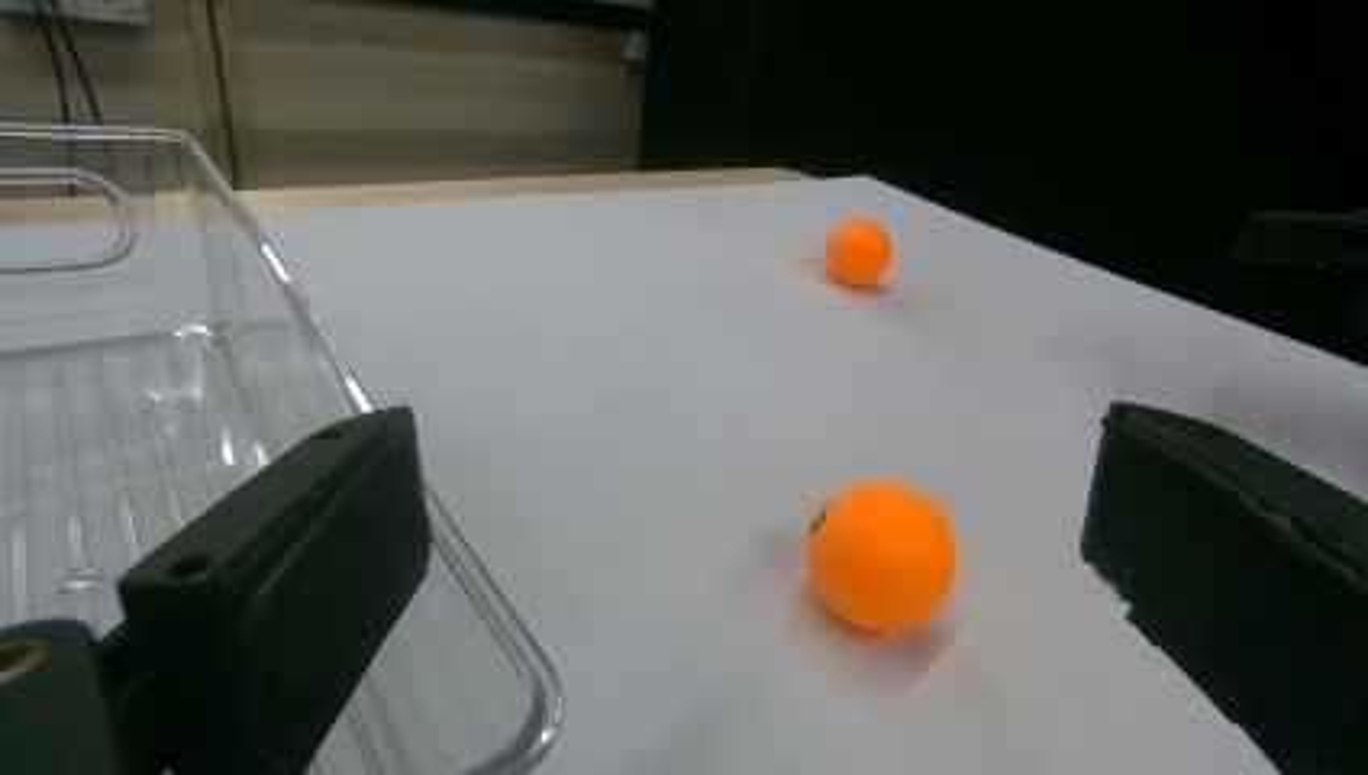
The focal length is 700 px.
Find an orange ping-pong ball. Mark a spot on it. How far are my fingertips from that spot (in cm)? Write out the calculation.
Where the fingertips would meet: at (744, 434), depth ≈ 11.4 cm
Orange ping-pong ball: at (882, 540), depth ≈ 17.8 cm
Forward = object depth − fingertip depth = 17.8 − 11.4 = 6.4 cm
Right of the fingertips ≈ 4.1 cm
Down from the fingertips ≈ 3.1 cm
Total distance = √(forward² + right² + down²) = √(6.4² + 4.1² + 3.1²) = 8.2 cm
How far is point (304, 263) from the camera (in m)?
0.321
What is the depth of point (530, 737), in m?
0.076
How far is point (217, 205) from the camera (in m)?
0.197
